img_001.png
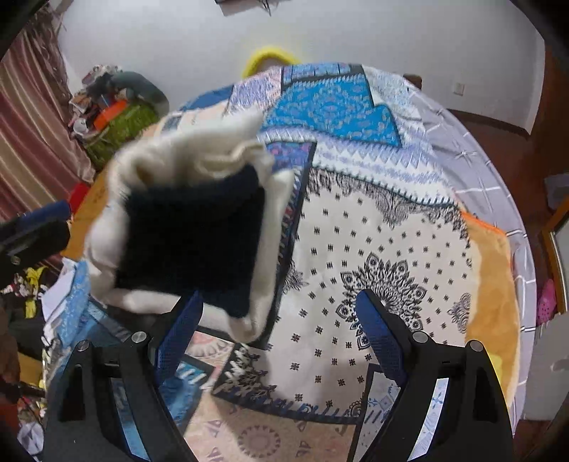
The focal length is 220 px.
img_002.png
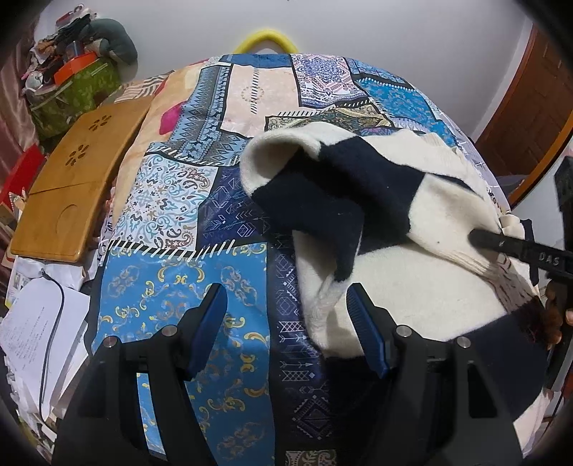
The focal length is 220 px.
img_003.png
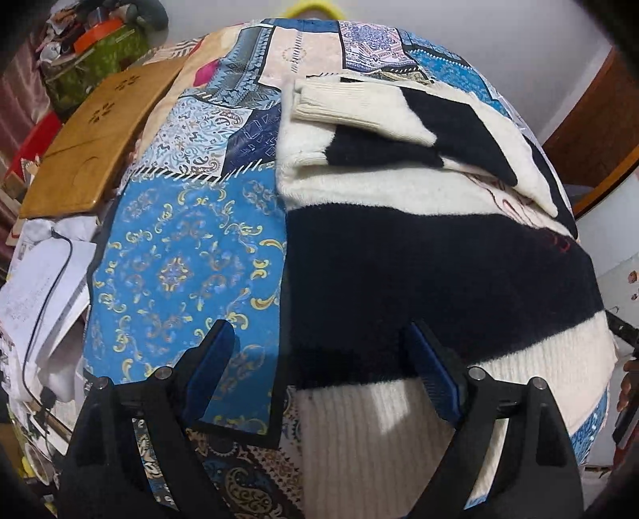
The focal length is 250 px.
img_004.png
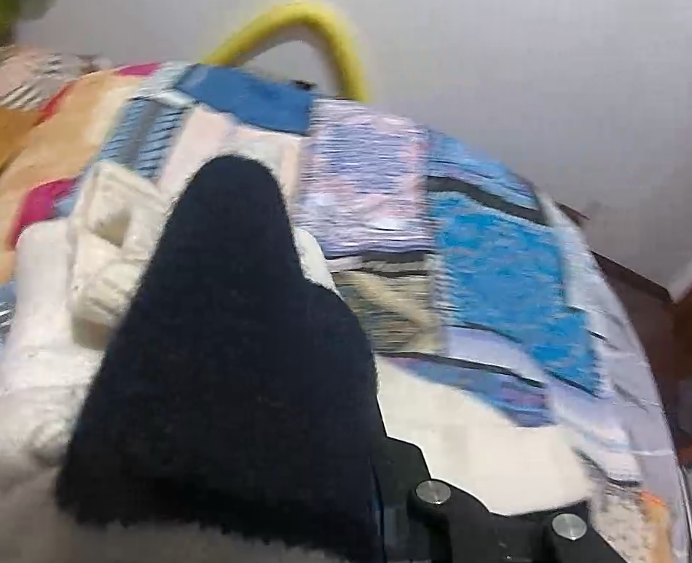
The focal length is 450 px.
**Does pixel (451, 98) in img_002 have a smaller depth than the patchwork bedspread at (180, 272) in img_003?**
No

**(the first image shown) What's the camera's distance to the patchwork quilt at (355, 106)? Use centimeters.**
About 37.9 centimetres

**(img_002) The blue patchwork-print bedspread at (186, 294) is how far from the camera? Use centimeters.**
About 18.4 centimetres

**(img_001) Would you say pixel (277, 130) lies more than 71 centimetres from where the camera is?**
No

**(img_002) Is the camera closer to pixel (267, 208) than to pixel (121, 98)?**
Yes

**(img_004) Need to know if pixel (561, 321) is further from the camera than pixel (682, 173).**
No

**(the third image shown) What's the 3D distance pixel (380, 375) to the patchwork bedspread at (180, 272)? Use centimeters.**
About 15.6 centimetres

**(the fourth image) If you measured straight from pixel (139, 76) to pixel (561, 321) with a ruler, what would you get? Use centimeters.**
About 67.5 centimetres

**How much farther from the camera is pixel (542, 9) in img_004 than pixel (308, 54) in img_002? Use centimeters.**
59.9 centimetres

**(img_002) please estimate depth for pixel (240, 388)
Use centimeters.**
About 12.6 centimetres

